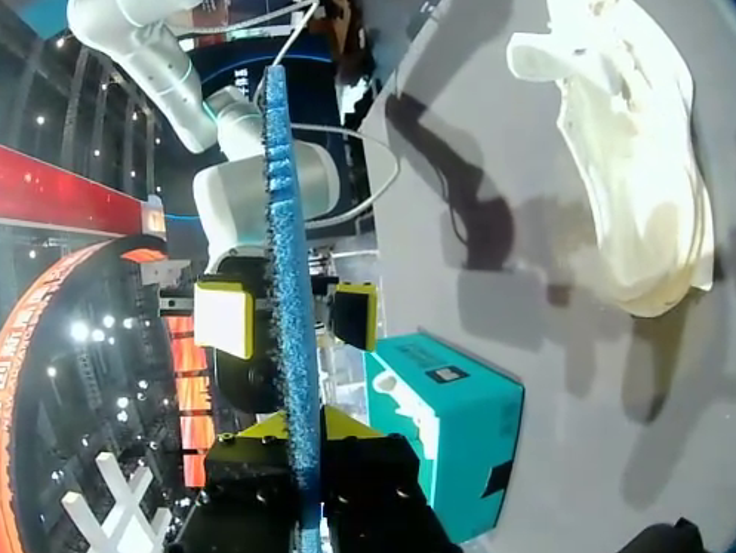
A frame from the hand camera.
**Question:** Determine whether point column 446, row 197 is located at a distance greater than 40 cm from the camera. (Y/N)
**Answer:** Y

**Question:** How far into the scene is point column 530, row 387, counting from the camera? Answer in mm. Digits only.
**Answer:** 362

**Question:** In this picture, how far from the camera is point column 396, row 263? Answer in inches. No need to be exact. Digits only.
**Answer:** 33

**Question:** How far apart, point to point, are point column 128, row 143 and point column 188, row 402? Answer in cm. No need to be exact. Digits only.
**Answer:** 614

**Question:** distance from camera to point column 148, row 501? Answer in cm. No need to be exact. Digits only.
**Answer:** 406

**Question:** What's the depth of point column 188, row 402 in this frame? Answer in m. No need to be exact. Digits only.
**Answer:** 5.92

